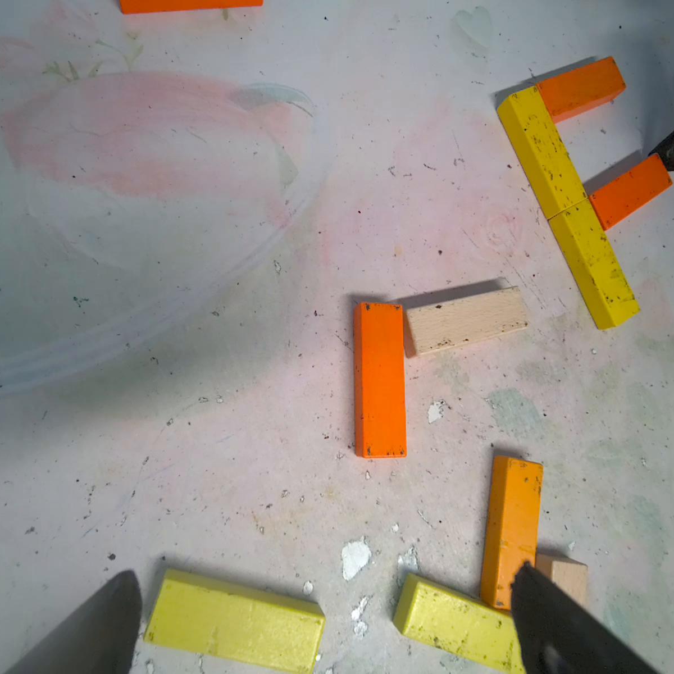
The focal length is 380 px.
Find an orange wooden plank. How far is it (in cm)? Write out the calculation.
Location: (586, 87)
Edge pixels: (574, 69), (590, 109)
Size in pixels = √((590 − 574)² + (109 − 69)²) = 43 px
True size ≈ 3.2 cm
Distance from the camera = focal length × true size / size in pixels = 380 × 3.2 / 43 = 28.3 cm
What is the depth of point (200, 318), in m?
0.221
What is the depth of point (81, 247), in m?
0.210
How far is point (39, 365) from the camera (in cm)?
19.9
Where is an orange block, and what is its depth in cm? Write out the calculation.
Location: (377, 319)
Edge pixels: (354, 380), (404, 379)
Size in pixels = √((404 − 354)² + (380 − 379)²) = 50 px
True size ≈ 3.1 cm
Distance from the camera = focal length × true size / size in pixels = 380 × 3.1 / 50 = 23.6 cm
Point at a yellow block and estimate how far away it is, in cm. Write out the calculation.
Location: (212, 616)
Edge pixels: (156, 605), (319, 643)
Size in pixels = √((319 − 156)² + (643 − 605)²) = 167 px
True size ≈ 8.7 cm
Distance from the camera = focal length × true size / size in pixels = 380 × 8.7 / 167 = 19.8 cm
